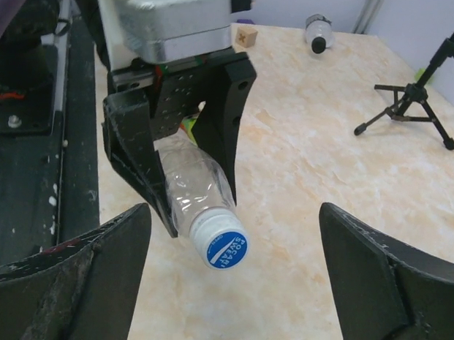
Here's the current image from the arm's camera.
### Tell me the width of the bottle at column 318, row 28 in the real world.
about 2 in

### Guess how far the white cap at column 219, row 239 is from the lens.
about 7 in

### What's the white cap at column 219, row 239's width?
about 1 in

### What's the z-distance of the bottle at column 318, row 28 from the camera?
about 26 in

